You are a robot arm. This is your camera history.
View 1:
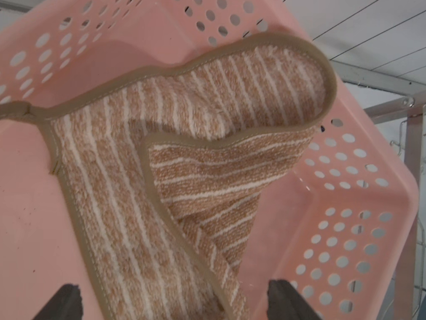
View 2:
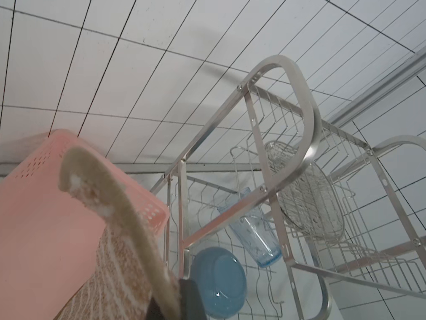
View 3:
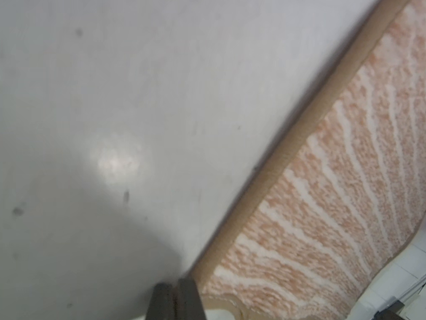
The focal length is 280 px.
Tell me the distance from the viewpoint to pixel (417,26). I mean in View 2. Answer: 25.4 in
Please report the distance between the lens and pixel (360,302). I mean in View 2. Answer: 32.2 in
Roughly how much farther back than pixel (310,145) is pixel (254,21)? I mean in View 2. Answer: 5.2 in
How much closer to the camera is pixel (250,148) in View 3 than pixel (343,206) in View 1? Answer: 7.7 in
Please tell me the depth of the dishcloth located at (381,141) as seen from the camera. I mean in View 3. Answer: 5.2 in
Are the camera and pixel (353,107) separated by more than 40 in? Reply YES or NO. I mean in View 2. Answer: NO
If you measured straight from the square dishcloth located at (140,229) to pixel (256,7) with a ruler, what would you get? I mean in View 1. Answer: 6.6 in
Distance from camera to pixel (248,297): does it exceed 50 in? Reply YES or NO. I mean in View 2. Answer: NO
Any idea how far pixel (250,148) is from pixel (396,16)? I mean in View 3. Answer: 2.3 in
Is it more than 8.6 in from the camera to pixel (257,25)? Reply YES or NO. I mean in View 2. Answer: YES
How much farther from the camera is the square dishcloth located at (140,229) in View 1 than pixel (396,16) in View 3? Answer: 4.2 in
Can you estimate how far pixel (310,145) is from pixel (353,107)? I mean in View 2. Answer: 22.1 in
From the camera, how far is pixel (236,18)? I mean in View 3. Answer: 2.4 in
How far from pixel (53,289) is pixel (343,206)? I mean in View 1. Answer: 9.6 in
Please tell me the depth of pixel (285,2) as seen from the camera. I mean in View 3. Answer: 2.7 in
